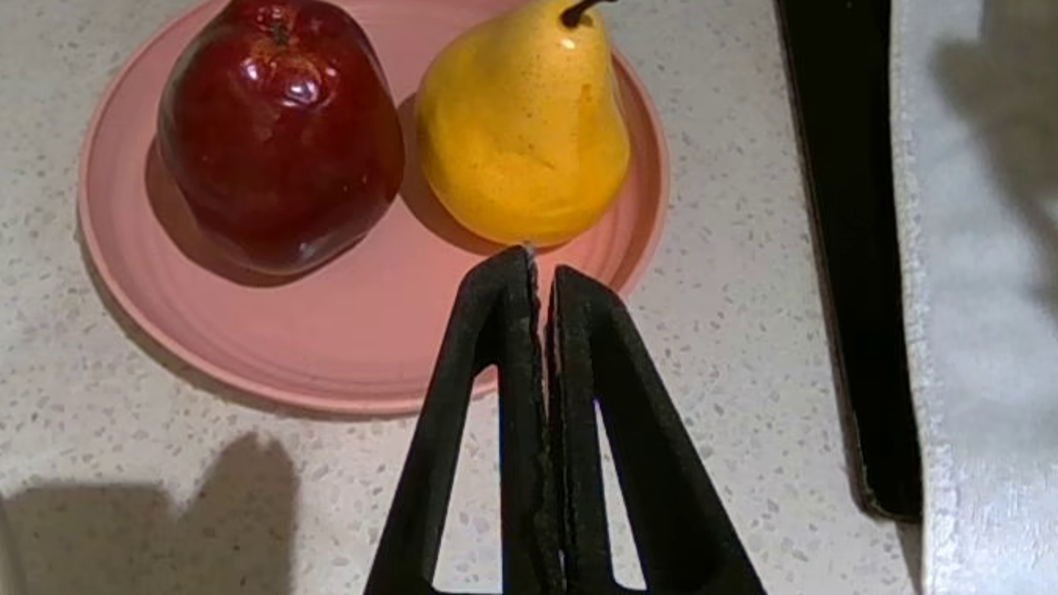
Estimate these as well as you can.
[request] If this photo were rotated 90 degrees clockwise, would the yellow pear be below or above the red apple?
[reply] below
[request] Would turning the camera right reduce the error in centring the red apple?
[reply] no
[request] With the camera held level facing south, which way from centre lies the pink plate at <321, 339>, west or east?
[reply] east
[request] Suppose two copies of the pink plate at <321, 339> slid sideways at the same speed in opposite directions. Which way, right or left, is the one that exits the photo last going?
[reply] right
